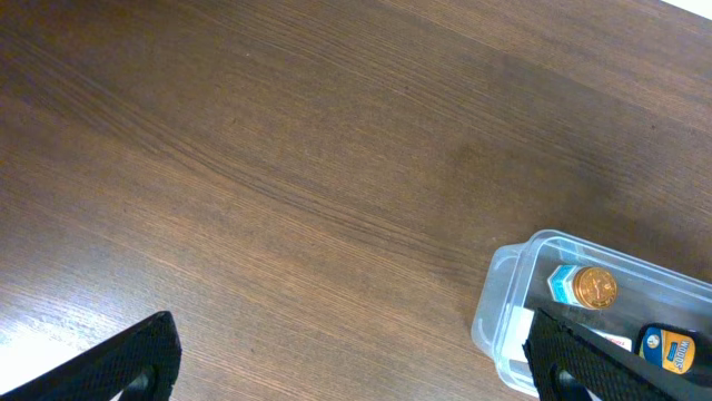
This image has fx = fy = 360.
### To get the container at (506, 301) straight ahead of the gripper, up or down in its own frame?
down

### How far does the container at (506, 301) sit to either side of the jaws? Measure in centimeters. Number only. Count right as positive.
12.5

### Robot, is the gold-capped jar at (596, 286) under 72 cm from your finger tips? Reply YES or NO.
YES

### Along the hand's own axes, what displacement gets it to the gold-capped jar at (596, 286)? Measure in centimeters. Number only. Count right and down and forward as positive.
22.7, 15.0, 19.9

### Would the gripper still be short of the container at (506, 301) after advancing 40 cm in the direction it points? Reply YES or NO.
NO

